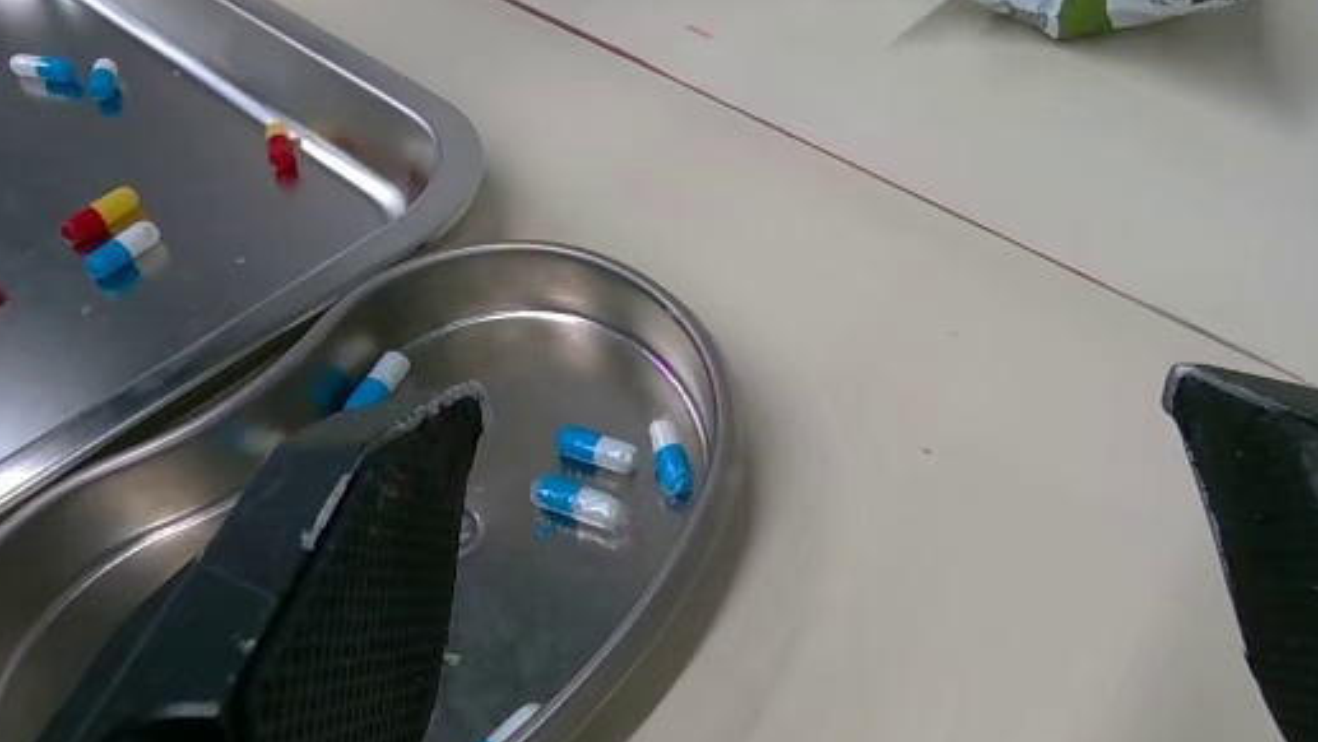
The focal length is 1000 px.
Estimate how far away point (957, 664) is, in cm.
20.2
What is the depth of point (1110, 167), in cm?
32.3
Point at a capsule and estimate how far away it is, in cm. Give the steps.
Location: (126, 246)
Endpoints: (91, 271), (156, 227)
Size in pixels = sqrt((156 - 91)^2 + (271 - 227)^2) = 78 px
Physical size ≈ 2.1 cm
Depth = focal length * physical size / size in pixels = 1000 * 2.1 / 78 = 26.9 cm
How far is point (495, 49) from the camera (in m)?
0.362
